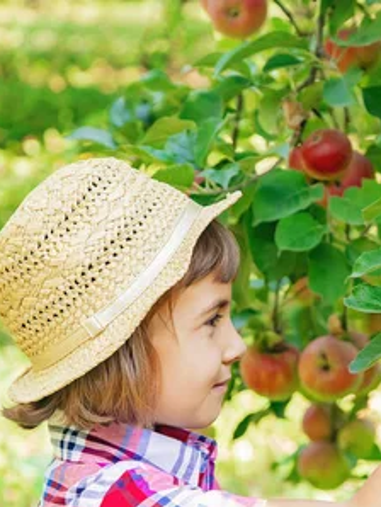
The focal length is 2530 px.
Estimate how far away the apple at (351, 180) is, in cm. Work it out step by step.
Endpoints: (364, 155), (322, 204)
Actual size ~ 6.9 cm
Size in pixels = sqrt((364 - 322)**2 + (204 - 155)**2) = 65 px
Distance from the camera = focal length * actual size / size in pixels = 2530 * 6.9 / 65 = 268.6 cm
